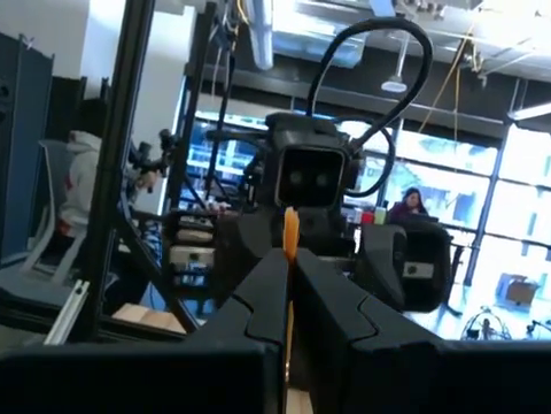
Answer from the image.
Weighing the spot at pixel column 402, row 138 against the spot at pixel column 31, row 127 for camera distance, the nearer is the spot at pixel column 31, row 127.
The spot at pixel column 518, row 312 has a depth from the camera of thirteen feet.
The spot at pixel column 528, row 298 lies at roughly fourteen feet from the camera.
The distance between the lens and the spot at pixel column 117, row 331 is two feet.
The vector from the spot at pixel column 68, row 320 to the spot at pixel column 31, row 127 has a length of ten feet.
The distance from the camera to the spot at pixel column 68, row 320 is two feet.
